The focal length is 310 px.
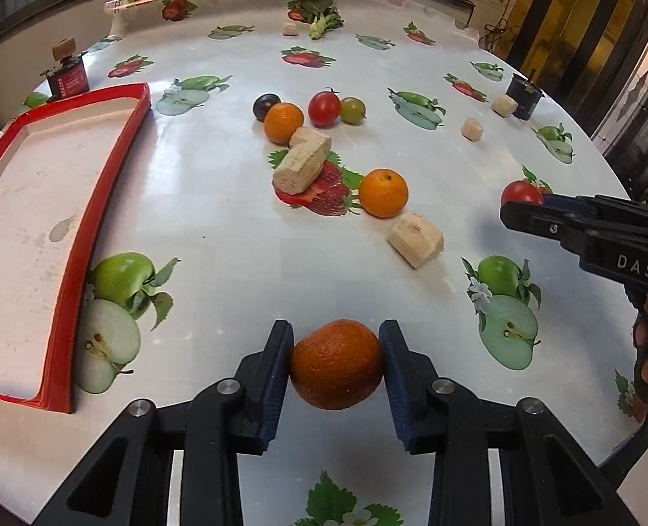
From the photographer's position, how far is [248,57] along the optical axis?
340 mm

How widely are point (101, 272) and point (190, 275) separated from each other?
65 mm

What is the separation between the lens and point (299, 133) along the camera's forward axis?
22.1 cm

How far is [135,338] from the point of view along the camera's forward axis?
144 mm

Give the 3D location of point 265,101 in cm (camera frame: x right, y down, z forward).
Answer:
(-5.4, -14.5, 24.3)

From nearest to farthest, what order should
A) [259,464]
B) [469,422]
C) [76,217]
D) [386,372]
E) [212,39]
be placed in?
1. [469,422]
2. [386,372]
3. [259,464]
4. [76,217]
5. [212,39]

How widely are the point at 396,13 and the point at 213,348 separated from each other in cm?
73.8

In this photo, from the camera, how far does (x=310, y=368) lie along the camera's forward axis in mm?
103

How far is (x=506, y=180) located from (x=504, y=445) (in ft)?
0.951

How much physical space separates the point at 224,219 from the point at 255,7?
0.553 m

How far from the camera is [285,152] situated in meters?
0.240

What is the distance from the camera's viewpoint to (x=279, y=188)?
211 millimetres

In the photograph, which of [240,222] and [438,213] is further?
[438,213]

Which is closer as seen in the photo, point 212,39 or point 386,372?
point 386,372

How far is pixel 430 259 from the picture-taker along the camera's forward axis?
0.651 feet

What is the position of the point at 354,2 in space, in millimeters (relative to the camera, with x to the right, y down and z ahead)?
(59, -553, 470)

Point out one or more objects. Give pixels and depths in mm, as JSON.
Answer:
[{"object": "green tomato", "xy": [353, 110], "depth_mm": 260}, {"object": "dark orange mandarin", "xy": [335, 363], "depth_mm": 101}, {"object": "red tomato", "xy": [324, 108], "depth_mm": 246}, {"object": "dark plum", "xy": [265, 104], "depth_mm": 243}, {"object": "red-rimmed tray", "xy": [118, 163], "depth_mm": 191}]

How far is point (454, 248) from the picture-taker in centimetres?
21.2
